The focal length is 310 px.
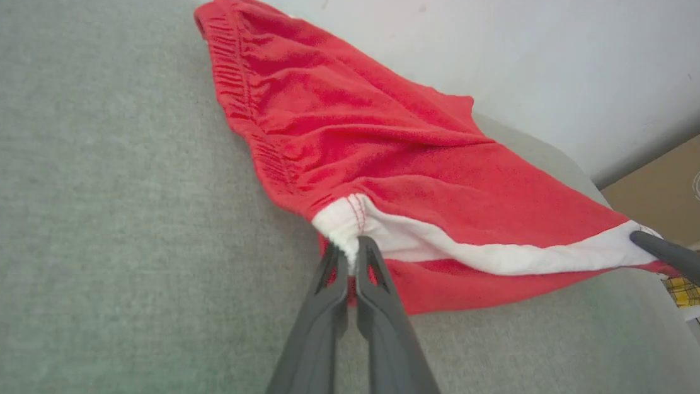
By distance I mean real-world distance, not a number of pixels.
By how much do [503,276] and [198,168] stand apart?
17.3 centimetres

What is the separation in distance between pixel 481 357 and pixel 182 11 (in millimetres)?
280

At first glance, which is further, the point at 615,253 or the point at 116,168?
the point at 615,253

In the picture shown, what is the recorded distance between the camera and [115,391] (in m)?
0.089

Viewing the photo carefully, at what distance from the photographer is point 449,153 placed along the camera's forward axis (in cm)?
22.9

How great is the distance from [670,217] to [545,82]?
0.620 meters

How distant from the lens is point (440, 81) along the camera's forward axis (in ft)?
1.745

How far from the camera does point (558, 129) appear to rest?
0.708 metres

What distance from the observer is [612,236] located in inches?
9.27

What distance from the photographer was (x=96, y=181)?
12.0cm

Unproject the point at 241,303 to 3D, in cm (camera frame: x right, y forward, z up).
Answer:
(-4.1, 11.8, -4.0)

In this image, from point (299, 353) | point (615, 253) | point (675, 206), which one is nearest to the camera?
point (299, 353)

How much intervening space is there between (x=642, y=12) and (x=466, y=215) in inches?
23.46

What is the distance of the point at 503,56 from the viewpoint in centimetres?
50.9

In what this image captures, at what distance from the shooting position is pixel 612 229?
0.243 m

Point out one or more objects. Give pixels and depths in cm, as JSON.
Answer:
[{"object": "pale wall", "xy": [528, 45], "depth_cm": 49.7}, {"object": "gathered waistband", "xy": [238, 89], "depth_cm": 16.6}]

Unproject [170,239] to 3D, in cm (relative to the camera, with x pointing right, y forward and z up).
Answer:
(-6.8, 12.0, -1.6)

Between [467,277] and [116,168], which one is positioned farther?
[467,277]
